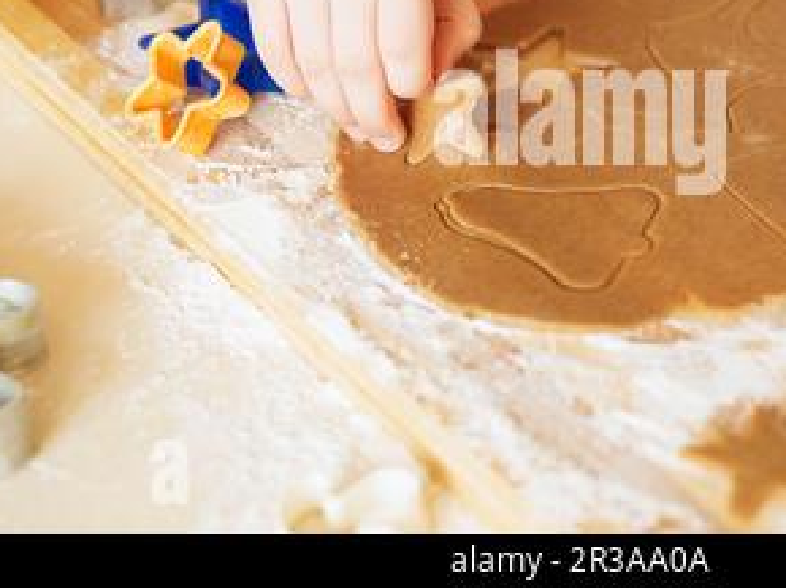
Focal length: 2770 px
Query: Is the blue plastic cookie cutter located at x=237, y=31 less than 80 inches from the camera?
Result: yep
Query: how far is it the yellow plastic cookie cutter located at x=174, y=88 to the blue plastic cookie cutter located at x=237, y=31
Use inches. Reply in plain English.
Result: Roughly 1.4 inches in a straight line.
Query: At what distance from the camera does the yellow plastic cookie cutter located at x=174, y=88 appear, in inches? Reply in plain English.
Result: Estimated at 40.9 inches.
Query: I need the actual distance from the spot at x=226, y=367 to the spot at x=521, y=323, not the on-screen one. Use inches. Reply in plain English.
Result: Close to 4.0 inches.
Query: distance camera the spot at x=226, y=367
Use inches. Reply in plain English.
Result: That's 37.2 inches.
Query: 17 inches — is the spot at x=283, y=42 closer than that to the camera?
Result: nope
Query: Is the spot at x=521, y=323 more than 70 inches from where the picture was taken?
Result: nope
